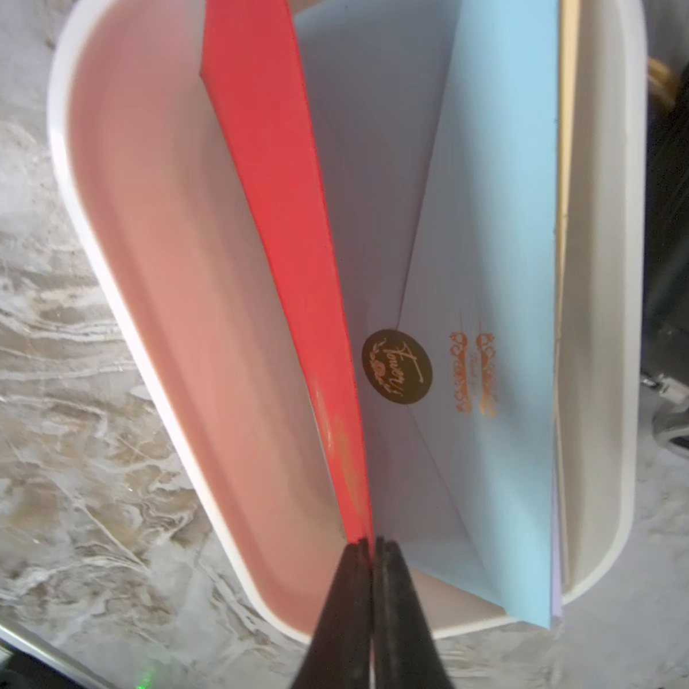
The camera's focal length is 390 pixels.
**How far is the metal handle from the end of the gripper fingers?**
about 7.4 in

